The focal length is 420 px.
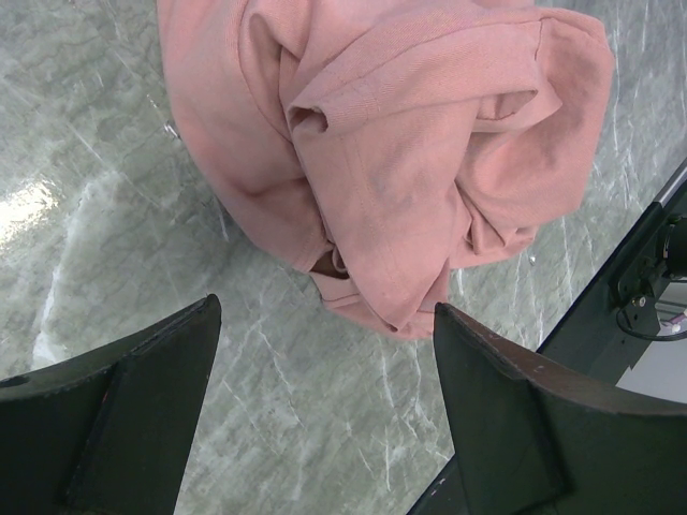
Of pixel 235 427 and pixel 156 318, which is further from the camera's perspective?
pixel 235 427

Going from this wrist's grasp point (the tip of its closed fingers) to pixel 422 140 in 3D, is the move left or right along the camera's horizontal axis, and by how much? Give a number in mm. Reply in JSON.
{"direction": "right", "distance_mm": 42}

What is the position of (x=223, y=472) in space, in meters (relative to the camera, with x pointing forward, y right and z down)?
(0.245, -0.069, 0.125)

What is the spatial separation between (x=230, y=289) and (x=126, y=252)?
5.6cm

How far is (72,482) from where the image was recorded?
0.234 ft

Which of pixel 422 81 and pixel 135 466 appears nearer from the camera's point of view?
pixel 135 466

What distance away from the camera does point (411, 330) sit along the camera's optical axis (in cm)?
26.2

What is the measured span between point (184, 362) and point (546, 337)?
14.03 inches

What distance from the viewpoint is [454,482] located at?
0.34 metres

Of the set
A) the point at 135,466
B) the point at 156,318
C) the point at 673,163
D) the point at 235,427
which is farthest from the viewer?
the point at 673,163

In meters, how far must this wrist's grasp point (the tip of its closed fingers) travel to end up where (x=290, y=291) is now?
0.11

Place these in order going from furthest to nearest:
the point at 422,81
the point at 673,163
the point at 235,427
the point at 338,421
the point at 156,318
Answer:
the point at 673,163 → the point at 338,421 → the point at 235,427 → the point at 156,318 → the point at 422,81

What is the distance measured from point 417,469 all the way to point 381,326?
0.13 metres

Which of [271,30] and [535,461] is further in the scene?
[271,30]

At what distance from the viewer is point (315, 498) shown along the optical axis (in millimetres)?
277

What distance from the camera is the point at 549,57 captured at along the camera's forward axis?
0.649ft

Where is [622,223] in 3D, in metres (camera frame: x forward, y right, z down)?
(0.414, 0.279, -0.036)

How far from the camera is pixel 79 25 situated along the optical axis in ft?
0.62

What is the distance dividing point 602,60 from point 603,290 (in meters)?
0.28

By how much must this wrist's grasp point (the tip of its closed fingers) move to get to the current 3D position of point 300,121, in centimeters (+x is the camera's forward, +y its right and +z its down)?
(1.3, -1.0, -7.1)

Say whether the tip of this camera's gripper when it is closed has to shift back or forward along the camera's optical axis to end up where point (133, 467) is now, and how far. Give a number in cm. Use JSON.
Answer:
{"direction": "back", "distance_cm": 5.9}

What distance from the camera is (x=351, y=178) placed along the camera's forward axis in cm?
19.4

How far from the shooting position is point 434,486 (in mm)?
329

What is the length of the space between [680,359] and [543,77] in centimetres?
47.8

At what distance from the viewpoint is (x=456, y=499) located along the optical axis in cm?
34.0

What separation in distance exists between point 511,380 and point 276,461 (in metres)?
0.22

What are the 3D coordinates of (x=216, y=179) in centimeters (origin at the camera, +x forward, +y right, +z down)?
(20.6, -6.2, -4.0)
